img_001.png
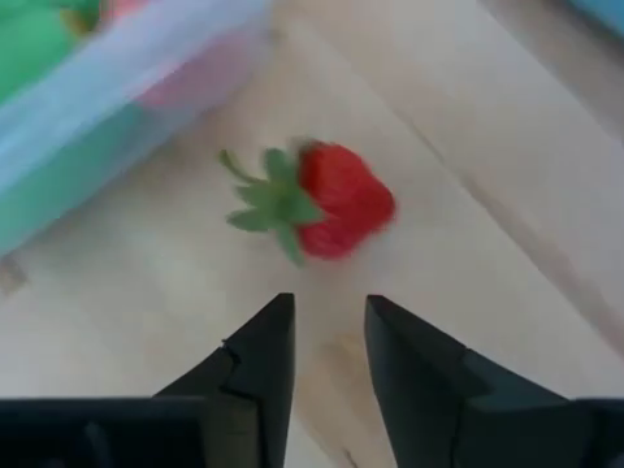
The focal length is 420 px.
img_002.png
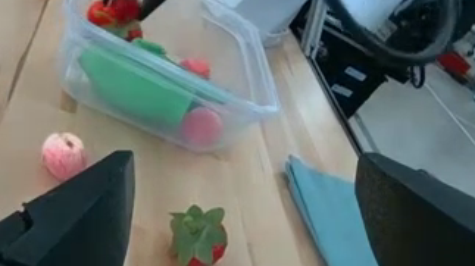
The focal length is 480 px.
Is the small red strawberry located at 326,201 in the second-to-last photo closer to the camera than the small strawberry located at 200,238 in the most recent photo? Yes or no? Yes
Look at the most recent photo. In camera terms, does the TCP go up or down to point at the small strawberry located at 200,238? down
